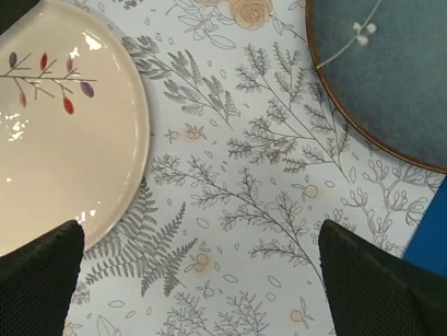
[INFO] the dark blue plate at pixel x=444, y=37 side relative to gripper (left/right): Right.
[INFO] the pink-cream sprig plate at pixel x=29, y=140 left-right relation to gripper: Left.
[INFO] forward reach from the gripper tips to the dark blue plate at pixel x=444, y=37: 17cm.
